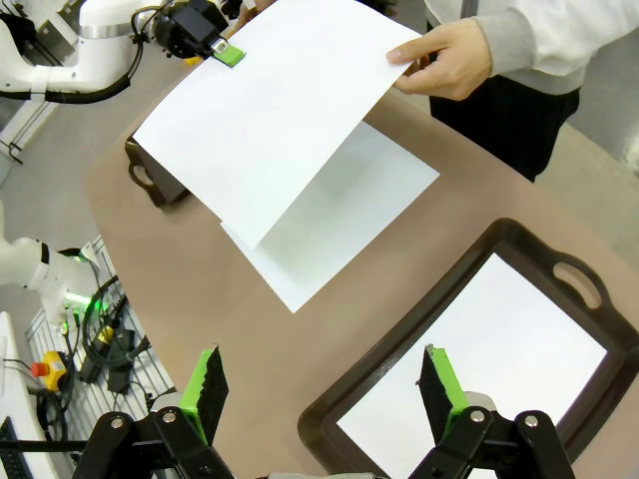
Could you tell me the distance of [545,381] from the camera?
361 millimetres

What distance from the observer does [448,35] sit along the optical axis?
32.3 cm

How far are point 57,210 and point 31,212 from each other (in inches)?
18.89

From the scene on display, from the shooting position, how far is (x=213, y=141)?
0.359m

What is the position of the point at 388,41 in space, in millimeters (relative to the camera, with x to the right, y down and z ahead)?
(75, -235, 353)

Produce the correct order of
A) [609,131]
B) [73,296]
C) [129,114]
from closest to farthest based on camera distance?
[73,296] < [609,131] < [129,114]

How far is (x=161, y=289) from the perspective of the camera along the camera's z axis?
57.1cm

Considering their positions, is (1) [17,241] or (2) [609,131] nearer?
(1) [17,241]

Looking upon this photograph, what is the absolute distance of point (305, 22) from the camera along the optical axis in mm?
370

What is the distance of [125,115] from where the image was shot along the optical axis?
7.564 feet

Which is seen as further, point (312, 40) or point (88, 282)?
point (88, 282)

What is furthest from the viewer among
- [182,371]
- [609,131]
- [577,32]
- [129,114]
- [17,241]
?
[129,114]

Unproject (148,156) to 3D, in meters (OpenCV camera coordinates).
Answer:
(-0.380, -0.206, 0.706)

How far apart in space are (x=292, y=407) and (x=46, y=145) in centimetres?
364.7

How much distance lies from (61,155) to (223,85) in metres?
3.026

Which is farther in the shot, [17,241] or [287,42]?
[17,241]

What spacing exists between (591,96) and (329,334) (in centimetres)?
196.6

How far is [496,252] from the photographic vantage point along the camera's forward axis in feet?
1.437

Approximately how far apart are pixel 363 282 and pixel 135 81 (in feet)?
9.709

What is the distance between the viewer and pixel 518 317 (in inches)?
15.80

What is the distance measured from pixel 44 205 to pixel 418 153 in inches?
114.25

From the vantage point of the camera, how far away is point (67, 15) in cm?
243.6

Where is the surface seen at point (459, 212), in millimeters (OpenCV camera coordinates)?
(194, -54, 481)
